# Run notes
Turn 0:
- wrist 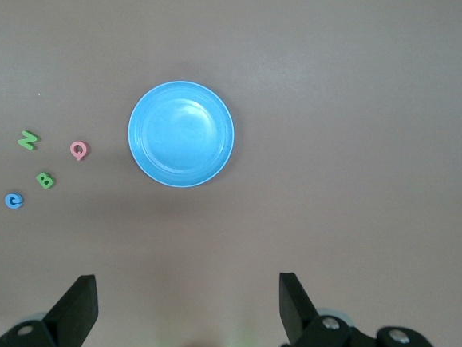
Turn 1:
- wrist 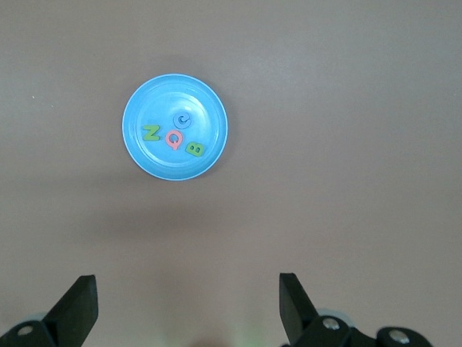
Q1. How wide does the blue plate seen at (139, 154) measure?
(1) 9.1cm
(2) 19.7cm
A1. (2) 19.7cm

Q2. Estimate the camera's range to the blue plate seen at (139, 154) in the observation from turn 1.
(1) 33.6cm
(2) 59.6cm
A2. (2) 59.6cm

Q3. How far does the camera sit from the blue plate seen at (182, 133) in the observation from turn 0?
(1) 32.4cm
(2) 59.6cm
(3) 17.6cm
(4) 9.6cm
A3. (2) 59.6cm

